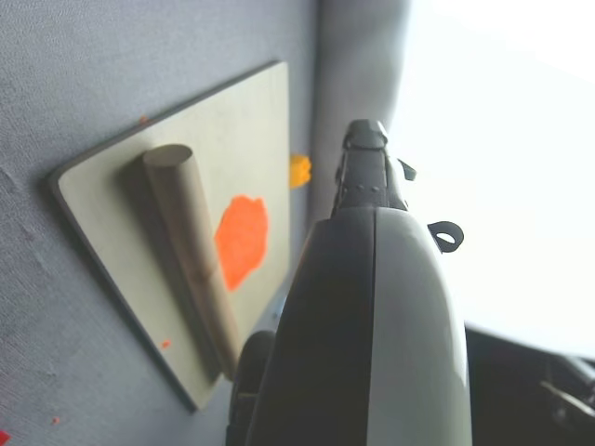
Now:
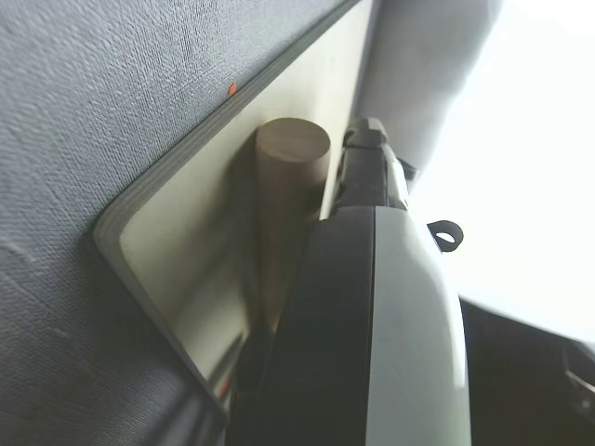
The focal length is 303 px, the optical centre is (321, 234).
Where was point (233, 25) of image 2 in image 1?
[137, 88]
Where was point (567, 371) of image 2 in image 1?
[545, 382]
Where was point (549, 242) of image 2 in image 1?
[501, 251]
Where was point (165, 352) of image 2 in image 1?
[103, 283]
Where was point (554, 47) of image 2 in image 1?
[450, 84]
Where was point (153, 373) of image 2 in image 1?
[94, 295]
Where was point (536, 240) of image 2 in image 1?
[489, 250]
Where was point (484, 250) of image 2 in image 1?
[445, 264]
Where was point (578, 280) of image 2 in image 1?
[541, 288]
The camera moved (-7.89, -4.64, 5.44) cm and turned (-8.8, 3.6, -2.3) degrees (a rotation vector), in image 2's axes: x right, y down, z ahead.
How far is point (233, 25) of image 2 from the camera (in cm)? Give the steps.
Match in image 1: (137, 88)
Lens distortion: small
Corrected for the turn = (137, 88) rotated by (8.8, -3.6, 2.3) degrees = (98, 8)
Shift in x = 98 − 233 = -135 px
Pixels from centre = 98 − 321 = -223 px
Depth = (focal length × move right − pixels from centre × move ahead) ÷ shift = (303 × (-7.89) − (-223) × 5.44) ÷ (-135) = (-2390.67 − (-1213.12)) ÷ (-135) = -1177.55 ÷ (-135) = 8.7 cm
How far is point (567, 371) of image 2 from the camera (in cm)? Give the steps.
Match in image 1: (545, 382)
Lens distortion: too large to triangulate
Depth by eye ≈ 48.1 cm
